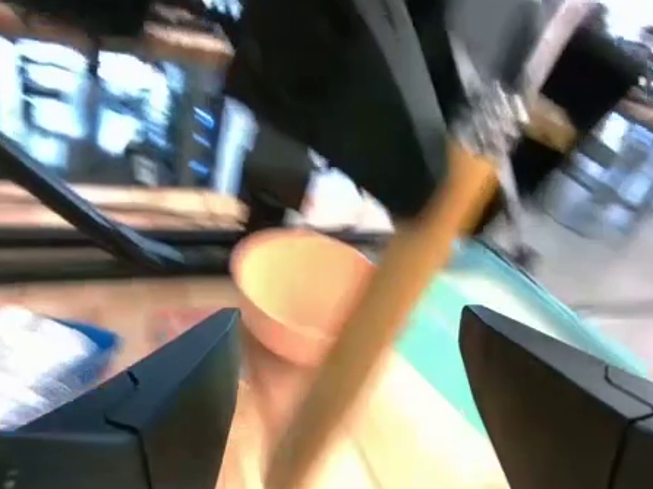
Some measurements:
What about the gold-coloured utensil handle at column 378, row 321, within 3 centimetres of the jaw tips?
yes
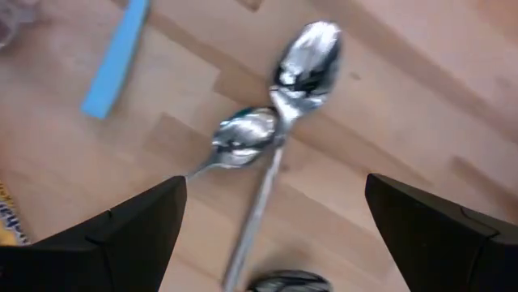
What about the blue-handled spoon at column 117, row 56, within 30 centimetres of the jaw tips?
yes
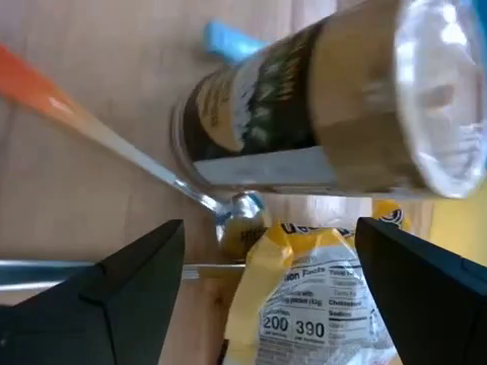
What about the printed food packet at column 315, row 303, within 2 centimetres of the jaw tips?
no
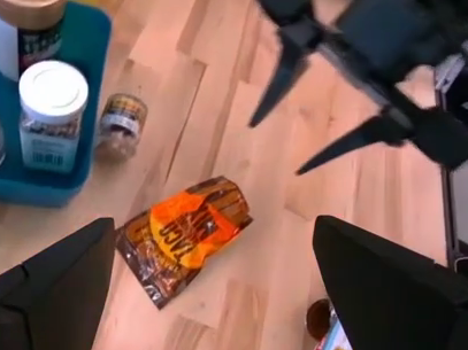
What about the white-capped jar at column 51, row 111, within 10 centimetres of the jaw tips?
no
